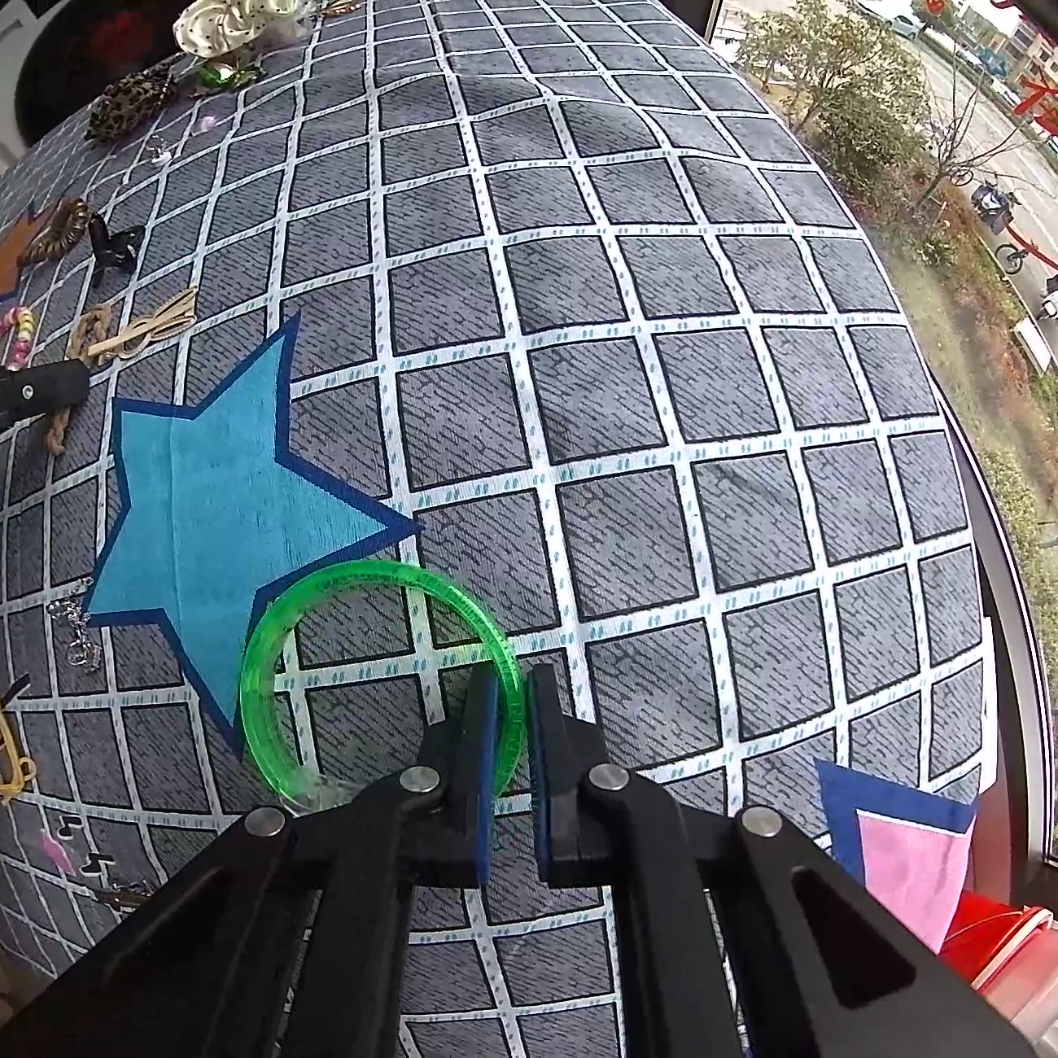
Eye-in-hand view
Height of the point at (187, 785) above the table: 0.0 centimetres
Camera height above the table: 13.1 centimetres
